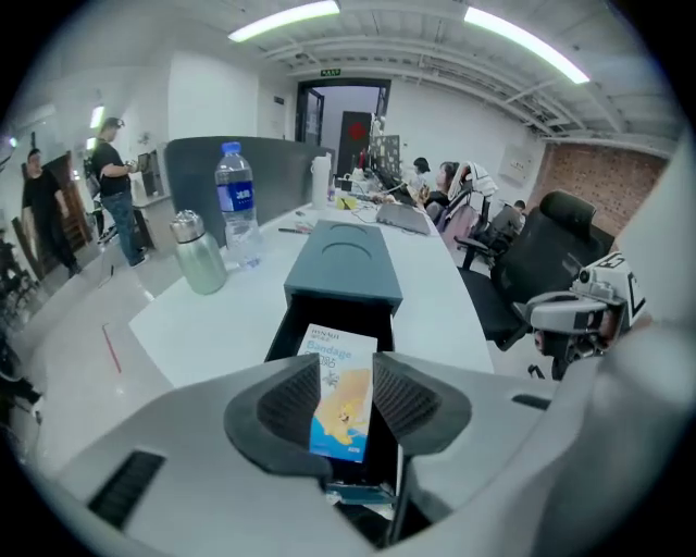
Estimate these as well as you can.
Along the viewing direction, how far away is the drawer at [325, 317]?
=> 21.8 centimeters
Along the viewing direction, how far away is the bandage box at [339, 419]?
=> 12.6 centimeters
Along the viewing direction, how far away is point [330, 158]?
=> 71.8 centimeters
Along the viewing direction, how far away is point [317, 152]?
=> 58.3 centimeters
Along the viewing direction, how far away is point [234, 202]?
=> 22.6 centimeters
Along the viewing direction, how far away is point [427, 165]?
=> 202.0 centimeters
